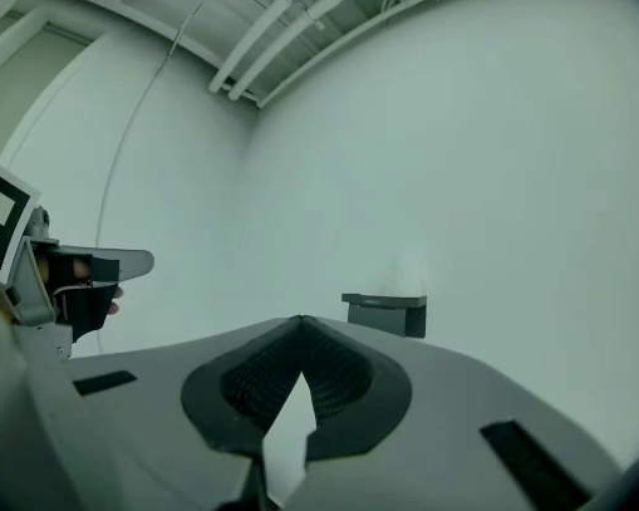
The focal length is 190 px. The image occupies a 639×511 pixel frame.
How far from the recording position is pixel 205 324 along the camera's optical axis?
1052 millimetres

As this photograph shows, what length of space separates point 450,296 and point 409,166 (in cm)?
38.4

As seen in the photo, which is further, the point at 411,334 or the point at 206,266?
the point at 206,266

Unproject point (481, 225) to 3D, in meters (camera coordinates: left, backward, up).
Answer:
(-0.388, -0.378, 0.059)

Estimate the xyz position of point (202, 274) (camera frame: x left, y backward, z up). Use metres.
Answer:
(0.716, -1.064, -0.134)

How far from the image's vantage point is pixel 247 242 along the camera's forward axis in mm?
997

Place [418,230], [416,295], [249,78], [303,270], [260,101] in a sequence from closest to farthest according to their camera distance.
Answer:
1. [416,295]
2. [418,230]
3. [303,270]
4. [249,78]
5. [260,101]

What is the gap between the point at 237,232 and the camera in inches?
43.00

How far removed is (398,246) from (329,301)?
0.27 meters

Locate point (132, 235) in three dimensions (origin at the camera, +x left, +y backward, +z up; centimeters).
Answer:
(99.0, -74.6, 7.1)

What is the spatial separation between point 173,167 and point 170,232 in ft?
1.36

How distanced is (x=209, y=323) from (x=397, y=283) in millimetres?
1140

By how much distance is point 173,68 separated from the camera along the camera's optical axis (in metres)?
0.77

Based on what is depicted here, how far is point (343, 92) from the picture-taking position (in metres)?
0.75

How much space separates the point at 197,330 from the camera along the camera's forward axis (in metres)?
1.01

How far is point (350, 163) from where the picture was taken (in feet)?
2.15

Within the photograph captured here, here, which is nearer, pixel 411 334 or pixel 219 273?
pixel 411 334

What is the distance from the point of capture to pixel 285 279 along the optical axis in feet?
2.49

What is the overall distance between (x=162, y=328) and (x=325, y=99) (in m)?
1.56

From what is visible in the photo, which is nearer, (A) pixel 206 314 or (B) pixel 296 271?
(B) pixel 296 271

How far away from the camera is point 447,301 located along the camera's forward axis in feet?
1.33

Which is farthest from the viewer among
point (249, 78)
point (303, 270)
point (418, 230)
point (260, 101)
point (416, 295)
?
point (260, 101)

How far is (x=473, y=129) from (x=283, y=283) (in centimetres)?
84.0
